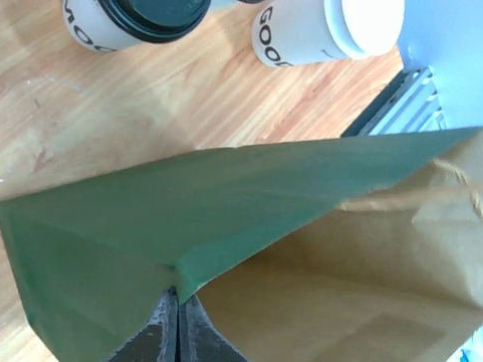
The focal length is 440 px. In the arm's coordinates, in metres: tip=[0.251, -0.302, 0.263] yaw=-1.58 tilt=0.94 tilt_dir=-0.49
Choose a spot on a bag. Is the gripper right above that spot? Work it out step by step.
Bag: pixel (231, 211)
Where the gripper would land: (16, 239)
Error right in the image: about 0.038 m
Error up in the image: about 0.029 m
Image right, in the arm's axes = (cos(yaw), sin(yaw)) = (cos(-1.58), sin(-1.58)) = (-0.009, -1.000)
Image up, in the arm's axes = (-sin(yaw), cos(yaw)) = (1.000, -0.009)
Move = error right * image right + error up * image up = 0.038 * (-0.009, -1.000) + 0.029 * (1.000, -0.009) = (0.029, -0.038) m
Target = tip + move = (0.251, -0.302) + (0.029, -0.038) = (0.280, -0.340) m
Distance to move = sqrt(0.029^2 + (-0.038)^2) = 0.048 m
Lined up (within 0.02 m)? 0.048 >= 0.02, so no
